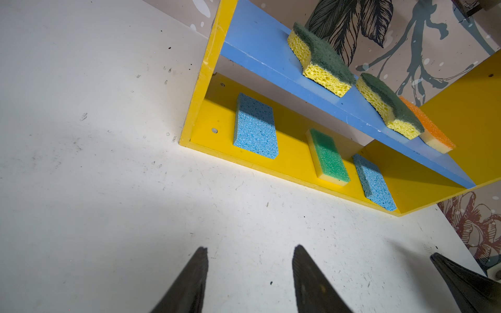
Q: Sideways adjustment for the blue sponge located at [254, 137]? Measure in mm.
A: right by 12
Q: In gripper-forward terms, how far away is the orange sponge located at [434, 137] from the tips? Measure in mm. Number only.
A: 214
Q: Tell me whether the jaws would still fall short of the blue sponge located at [254, 137] once pushed 90 millimetres along their axis. True or false?
A: true
Q: Distance, please: fingertips to the bright green foam sponge located at [327, 161]. Measure in mm. Number only.
A: 293
